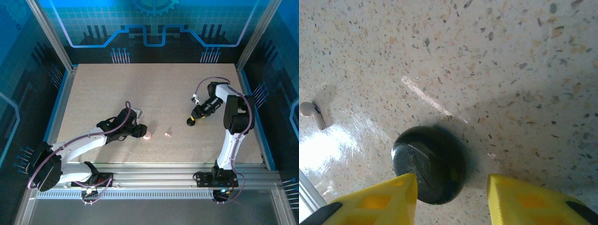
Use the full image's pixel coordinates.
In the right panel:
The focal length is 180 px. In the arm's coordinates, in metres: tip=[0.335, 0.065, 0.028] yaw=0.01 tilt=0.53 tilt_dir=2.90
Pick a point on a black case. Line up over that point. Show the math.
Black case: at (429, 164)
Going straight down, the gripper lands at: (454, 178)
Offset right in the picture ≈ -0.013 m
Offset up in the picture ≈ 0.007 m
Picture right, in the arm's axes = (cos(yaw), sin(yaw)) = (cos(0.01), sin(0.01)) = (1.000, 0.010)
Picture up, in the arm's axes = (-sin(yaw), cos(yaw)) = (-0.010, 1.000)
Move = offset right * picture right + offset up * picture up = -0.013 * (1.000, 0.010) + 0.007 * (-0.010, 1.000) = (-0.013, 0.007) m
Goal = tip + move = (0.335, 0.065) + (-0.013, 0.007) = (0.322, 0.072) m
Length of the move = sqrt((-0.013)^2 + 0.007^2) = 0.015 m
Lined up before the move (within 0.02 m)? 0.015 < 0.02, so yes
